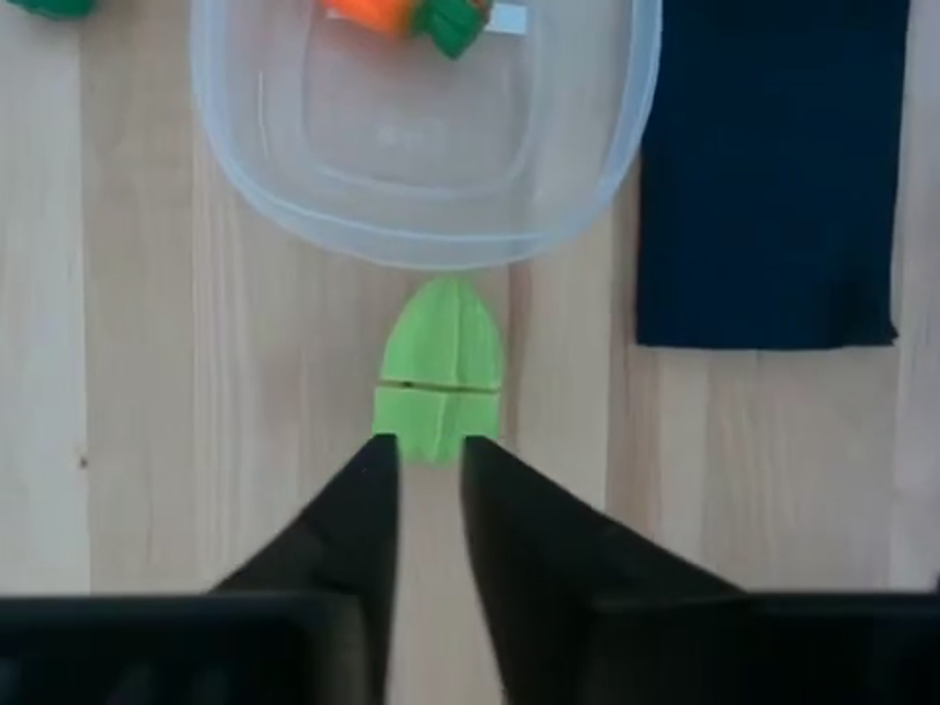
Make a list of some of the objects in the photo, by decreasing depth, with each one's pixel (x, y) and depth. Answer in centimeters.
- dark blue cloth: [772, 147]; 27.6 cm
- clear plastic container: [357, 141]; 27.4 cm
- green toy vegetable: [443, 365]; 24.8 cm

